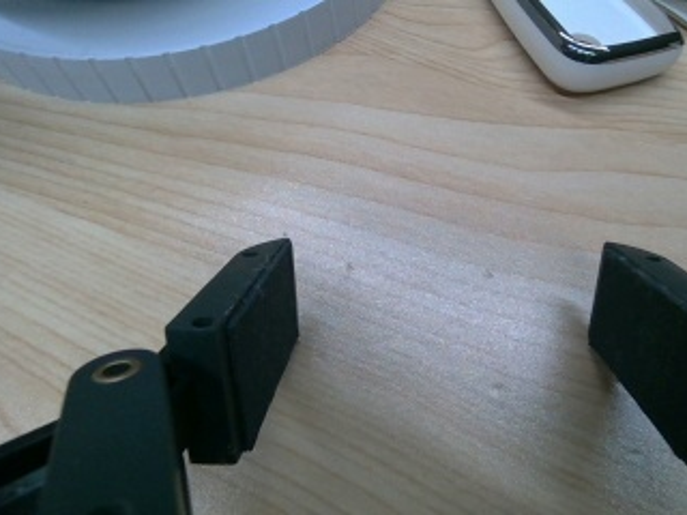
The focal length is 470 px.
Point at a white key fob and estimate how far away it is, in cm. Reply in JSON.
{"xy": [602, 43], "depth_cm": 12.9}
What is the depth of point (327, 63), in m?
0.148
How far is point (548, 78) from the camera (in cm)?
14.5
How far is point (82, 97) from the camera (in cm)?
13.8
